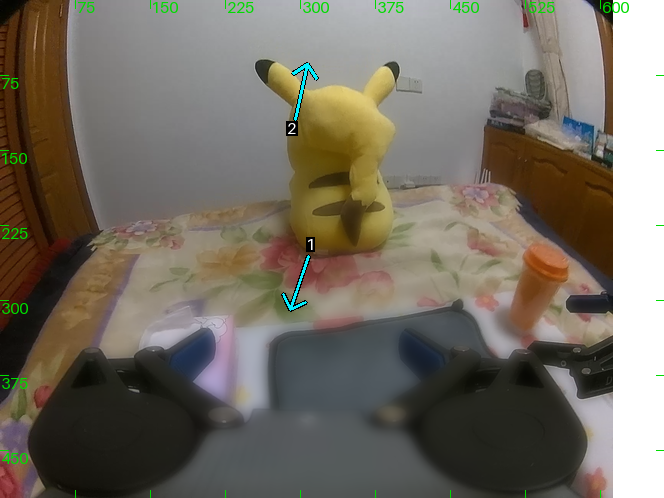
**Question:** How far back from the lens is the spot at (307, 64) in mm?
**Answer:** ~1196 mm

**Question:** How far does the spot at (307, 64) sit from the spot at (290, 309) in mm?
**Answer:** ~1320 mm

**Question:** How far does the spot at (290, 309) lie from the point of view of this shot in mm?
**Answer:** ~470 mm

